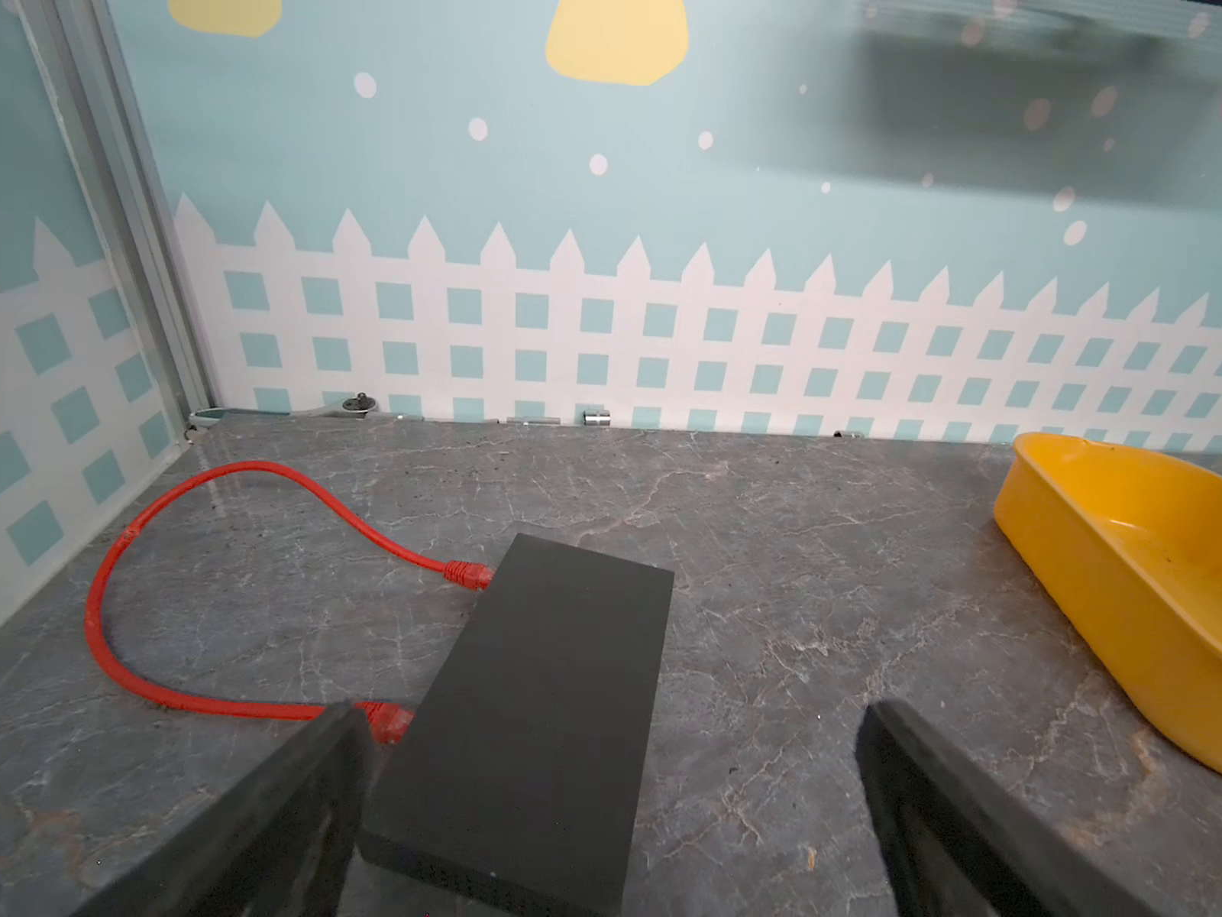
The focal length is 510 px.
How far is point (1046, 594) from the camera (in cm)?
35.4
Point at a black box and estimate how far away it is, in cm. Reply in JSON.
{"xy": [501, 807], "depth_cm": 19.5}
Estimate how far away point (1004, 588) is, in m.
0.355
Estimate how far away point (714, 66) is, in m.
0.395
